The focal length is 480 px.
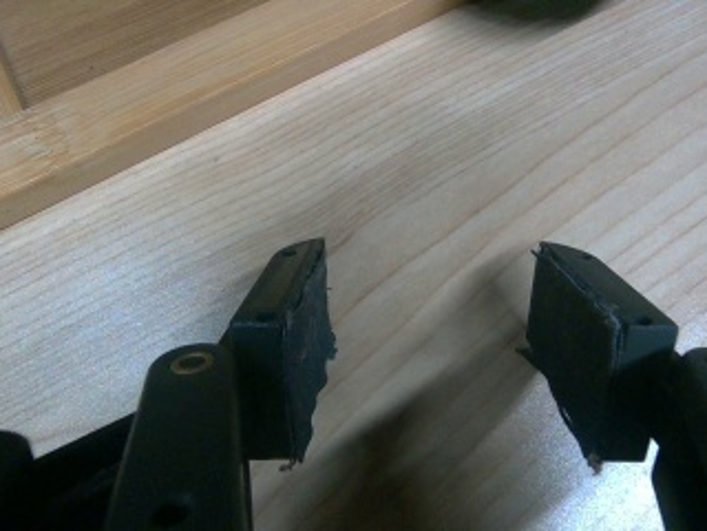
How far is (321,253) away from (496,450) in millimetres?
56

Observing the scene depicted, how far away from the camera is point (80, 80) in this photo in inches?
5.08

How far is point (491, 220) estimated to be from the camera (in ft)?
0.39

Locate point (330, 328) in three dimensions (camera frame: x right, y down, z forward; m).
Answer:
(-0.005, 0.014, 0.107)

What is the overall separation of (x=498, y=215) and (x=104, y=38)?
0.377 feet

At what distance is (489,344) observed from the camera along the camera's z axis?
0.352 ft

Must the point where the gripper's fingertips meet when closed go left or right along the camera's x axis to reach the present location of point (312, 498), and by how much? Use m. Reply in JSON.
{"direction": "left", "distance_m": 0.026}

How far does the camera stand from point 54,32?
5.30 inches

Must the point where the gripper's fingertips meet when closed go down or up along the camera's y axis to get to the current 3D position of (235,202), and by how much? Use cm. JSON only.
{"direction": "up", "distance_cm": 2.3}

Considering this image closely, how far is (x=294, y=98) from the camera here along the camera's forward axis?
132mm

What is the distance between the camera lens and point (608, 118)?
0.12 metres

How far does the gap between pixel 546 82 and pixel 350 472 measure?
113 millimetres

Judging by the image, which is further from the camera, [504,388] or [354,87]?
[354,87]

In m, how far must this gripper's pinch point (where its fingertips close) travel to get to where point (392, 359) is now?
0.02

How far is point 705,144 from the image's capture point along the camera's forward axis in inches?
4.75

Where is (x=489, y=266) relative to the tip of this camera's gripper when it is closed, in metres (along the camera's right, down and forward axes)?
(0.015, -0.007, 0.001)

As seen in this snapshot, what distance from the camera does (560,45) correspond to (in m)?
0.13

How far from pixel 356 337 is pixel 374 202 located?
0.03 meters

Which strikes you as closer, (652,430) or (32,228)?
(652,430)

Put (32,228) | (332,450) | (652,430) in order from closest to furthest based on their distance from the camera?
(652,430) → (332,450) → (32,228)

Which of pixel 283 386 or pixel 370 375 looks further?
pixel 370 375

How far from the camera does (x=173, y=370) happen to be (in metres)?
0.07

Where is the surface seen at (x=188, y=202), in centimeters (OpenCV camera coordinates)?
(-4.1, -1.6, 12.3)

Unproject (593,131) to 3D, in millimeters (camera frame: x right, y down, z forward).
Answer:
(64, -36, 124)

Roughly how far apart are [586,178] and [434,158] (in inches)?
1.56

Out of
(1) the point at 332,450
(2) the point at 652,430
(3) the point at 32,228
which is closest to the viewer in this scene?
(2) the point at 652,430
